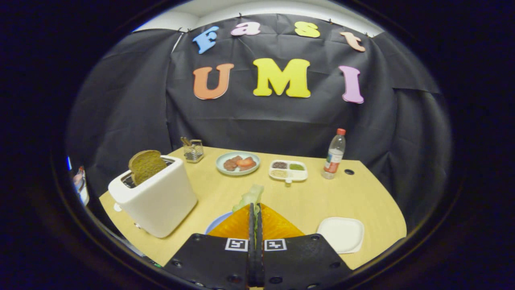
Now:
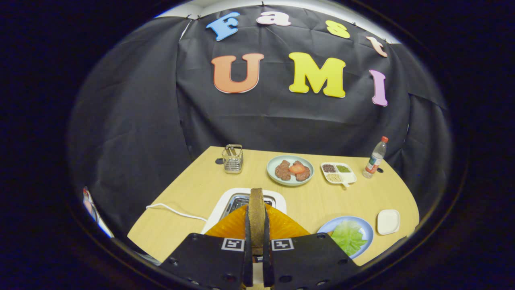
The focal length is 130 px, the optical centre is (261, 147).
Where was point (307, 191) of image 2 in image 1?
[244, 182]
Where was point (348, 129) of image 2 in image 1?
[317, 130]
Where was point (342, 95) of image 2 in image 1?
[307, 95]
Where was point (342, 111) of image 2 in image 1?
[308, 111]
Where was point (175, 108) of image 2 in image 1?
[164, 112]
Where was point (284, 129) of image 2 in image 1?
[248, 130]
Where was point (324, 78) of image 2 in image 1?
[287, 80]
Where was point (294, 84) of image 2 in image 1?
[257, 88]
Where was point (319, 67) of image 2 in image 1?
[281, 69]
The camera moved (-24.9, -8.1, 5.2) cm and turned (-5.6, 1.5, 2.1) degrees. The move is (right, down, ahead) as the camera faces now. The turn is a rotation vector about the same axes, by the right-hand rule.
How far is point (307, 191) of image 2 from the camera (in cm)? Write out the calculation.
In image 1: (244, 182)
Lens distortion: too large to triangulate
Depth by eye: about 43.6 cm
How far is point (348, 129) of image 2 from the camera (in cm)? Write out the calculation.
In image 1: (317, 130)
Lens distortion: too large to triangulate
Depth by eye: about 71.1 cm
